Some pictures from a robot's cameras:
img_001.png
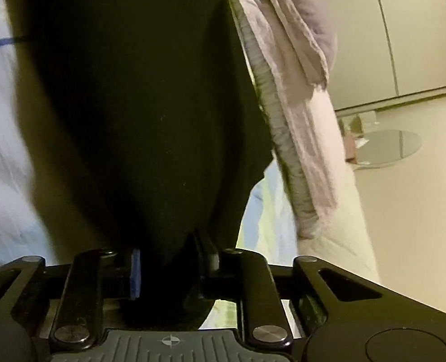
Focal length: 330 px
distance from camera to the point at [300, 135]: 34.5 in.
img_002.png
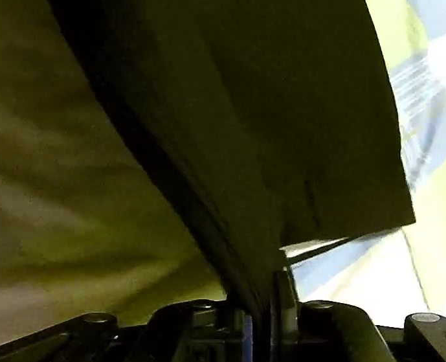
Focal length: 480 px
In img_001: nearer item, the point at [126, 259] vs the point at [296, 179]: The point at [126, 259].
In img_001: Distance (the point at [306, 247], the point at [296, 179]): 8.8 in.
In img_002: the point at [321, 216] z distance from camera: 15.7 in.
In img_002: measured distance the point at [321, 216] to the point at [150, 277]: 6.3 in.
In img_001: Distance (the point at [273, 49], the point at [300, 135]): 9.3 in.
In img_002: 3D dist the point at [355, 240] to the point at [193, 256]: 7.2 in.
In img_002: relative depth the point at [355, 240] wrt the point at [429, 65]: -4.0 in.
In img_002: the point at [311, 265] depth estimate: 15.9 in.
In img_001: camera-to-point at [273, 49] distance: 31.6 in.
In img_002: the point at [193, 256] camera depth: 12.9 in.
